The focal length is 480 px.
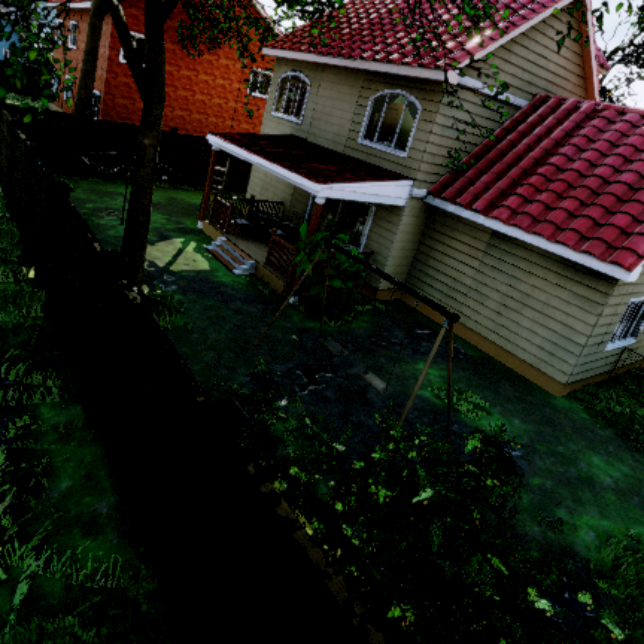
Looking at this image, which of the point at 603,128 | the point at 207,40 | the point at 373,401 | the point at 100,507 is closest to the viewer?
the point at 100,507

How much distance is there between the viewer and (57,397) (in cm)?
673

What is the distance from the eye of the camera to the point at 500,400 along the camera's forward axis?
1071cm

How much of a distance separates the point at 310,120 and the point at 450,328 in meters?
11.0

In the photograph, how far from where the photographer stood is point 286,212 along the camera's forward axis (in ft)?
55.4

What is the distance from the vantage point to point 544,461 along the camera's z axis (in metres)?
8.98

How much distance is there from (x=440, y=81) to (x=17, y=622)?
41.0 feet

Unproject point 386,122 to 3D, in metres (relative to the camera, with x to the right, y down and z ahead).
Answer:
(2.14, -6.71, 15.48)

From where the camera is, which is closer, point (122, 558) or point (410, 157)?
point (122, 558)

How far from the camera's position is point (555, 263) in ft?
37.0

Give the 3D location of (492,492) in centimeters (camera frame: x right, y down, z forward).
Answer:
(143, 142, 441)

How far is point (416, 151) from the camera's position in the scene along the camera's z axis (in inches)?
490

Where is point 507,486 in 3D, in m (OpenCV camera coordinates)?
(1.60, 1.40, 4.52)

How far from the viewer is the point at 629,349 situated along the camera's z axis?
12762mm

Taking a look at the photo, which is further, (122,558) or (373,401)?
(373,401)

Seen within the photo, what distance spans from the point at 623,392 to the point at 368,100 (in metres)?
10.2

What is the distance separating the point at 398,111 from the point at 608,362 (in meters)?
9.38

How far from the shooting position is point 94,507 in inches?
216

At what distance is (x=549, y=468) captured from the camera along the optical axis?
8803 millimetres

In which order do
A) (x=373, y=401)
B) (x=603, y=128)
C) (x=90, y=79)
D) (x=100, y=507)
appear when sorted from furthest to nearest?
(x=90, y=79) > (x=603, y=128) > (x=373, y=401) > (x=100, y=507)

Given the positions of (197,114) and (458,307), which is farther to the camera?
(197,114)

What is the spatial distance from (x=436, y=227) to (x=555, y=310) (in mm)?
3845

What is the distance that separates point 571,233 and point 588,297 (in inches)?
56.8
